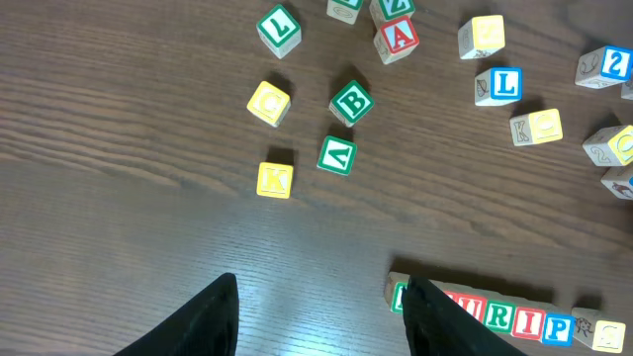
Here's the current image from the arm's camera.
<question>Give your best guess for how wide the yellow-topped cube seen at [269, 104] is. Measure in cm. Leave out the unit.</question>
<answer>3.2</answer>
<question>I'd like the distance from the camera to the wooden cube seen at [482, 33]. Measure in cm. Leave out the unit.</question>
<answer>29.7</answer>
